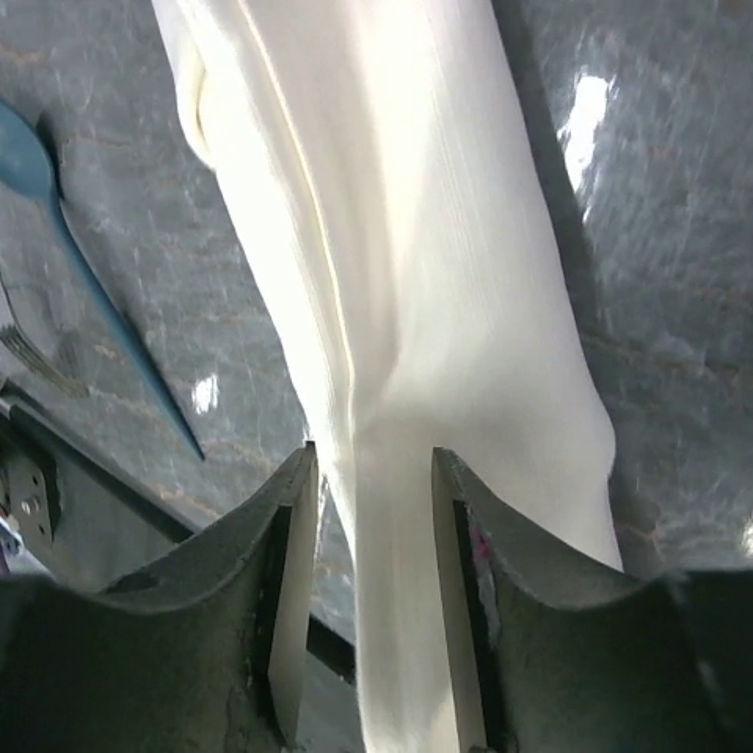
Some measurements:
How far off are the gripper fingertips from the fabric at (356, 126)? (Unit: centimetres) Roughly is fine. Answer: About 8 cm from the fabric at (356, 126).
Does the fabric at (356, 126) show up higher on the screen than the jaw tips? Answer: Yes.
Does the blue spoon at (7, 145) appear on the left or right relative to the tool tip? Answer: Left, as far as I can tell.
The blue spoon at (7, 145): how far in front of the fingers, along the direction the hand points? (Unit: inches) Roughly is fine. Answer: Roughly 6 in.
